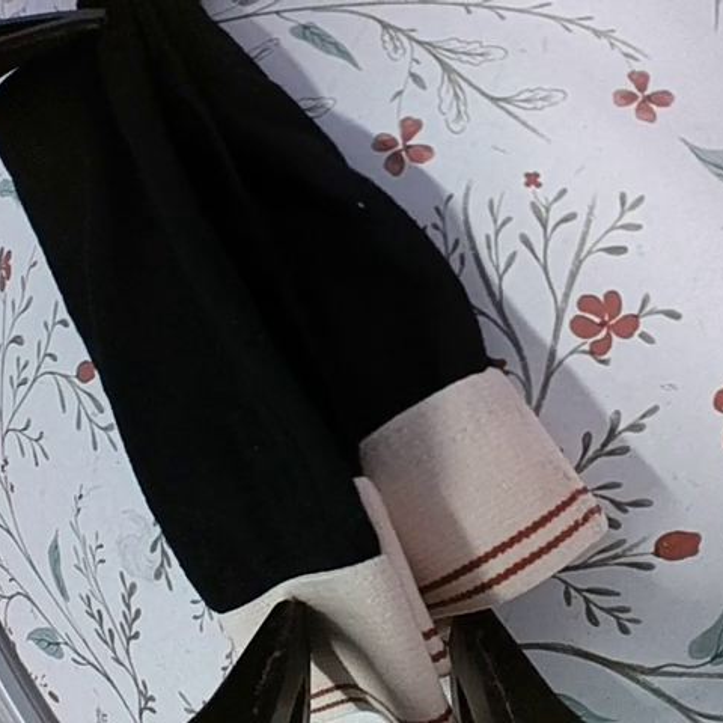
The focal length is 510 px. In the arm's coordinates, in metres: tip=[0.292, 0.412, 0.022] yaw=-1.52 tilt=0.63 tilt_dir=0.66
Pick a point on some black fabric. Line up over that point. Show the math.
Black fabric: pixel (261, 305)
Spot straight below the gripper: (379, 619)
Offset right in the picture ≈ -0.024 m
Offset up in the picture ≈ 0.064 m
Picture right, in the arm's axes = (cos(yaw), sin(yaw)) = (cos(-1.52), sin(-1.52)) = (0.051, -0.999)
Picture up, in the arm's axes = (-sin(yaw), cos(yaw)) = (0.999, 0.051)
Move = offset right × picture right + offset up × picture up = -0.024 × (0.051, -0.999) + 0.064 × (0.999, 0.051) = (0.063, 0.027) m
Goal = tip + move = (0.292, 0.412) + (0.063, 0.027) = (0.355, 0.439) m
Distance to move = √(0.063² + 0.027²) = 0.069 m
Lined up already (within 0.02 m)? 0.069 ≥ 0.02, so no
